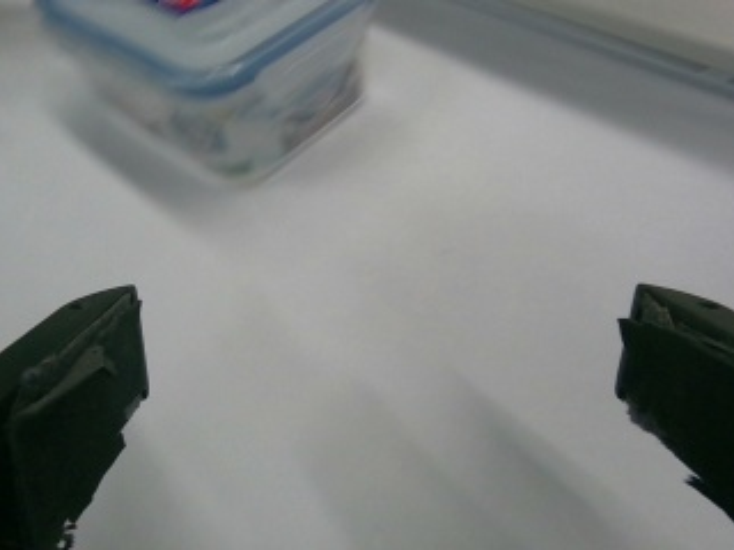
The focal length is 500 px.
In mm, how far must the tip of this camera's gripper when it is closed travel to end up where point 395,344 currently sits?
37

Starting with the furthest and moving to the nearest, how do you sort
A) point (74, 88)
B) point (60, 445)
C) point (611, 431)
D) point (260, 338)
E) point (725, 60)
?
point (74, 88)
point (725, 60)
point (260, 338)
point (611, 431)
point (60, 445)

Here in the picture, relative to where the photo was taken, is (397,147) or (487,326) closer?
(487,326)

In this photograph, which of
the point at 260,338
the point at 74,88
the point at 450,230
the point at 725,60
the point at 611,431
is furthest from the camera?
the point at 74,88

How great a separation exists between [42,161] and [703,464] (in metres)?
0.241

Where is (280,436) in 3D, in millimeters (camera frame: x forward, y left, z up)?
(131, 23, -43)

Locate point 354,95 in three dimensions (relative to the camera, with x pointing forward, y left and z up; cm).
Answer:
(21.3, 0.6, 7.7)

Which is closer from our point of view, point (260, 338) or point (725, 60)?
point (260, 338)

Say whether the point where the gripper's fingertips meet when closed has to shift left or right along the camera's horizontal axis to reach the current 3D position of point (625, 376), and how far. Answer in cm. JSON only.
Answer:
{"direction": "right", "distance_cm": 4.3}

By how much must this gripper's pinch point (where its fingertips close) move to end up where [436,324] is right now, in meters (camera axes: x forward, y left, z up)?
(0.037, -0.019, -0.008)

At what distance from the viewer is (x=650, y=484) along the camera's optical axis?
12.1cm

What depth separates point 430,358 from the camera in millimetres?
143

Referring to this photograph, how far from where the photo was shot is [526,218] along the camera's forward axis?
0.562 ft

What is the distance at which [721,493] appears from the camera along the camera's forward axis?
74 millimetres

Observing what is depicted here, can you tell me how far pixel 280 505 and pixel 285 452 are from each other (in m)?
0.013

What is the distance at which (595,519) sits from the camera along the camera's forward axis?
117 millimetres

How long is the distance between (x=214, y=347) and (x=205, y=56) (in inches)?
3.57

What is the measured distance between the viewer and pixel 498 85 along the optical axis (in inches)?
8.52

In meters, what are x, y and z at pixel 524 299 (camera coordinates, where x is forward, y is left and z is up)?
(0.153, -0.047, -0.007)

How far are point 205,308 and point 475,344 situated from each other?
0.276ft

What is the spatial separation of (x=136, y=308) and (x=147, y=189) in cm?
12.4

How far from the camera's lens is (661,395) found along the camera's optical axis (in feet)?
0.269

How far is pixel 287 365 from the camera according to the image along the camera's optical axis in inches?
5.65

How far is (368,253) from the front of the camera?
167 mm

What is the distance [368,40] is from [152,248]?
0.491 feet

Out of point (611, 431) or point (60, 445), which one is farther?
point (611, 431)

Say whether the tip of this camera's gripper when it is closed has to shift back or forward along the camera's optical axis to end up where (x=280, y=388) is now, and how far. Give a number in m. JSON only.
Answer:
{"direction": "forward", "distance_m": 0.027}
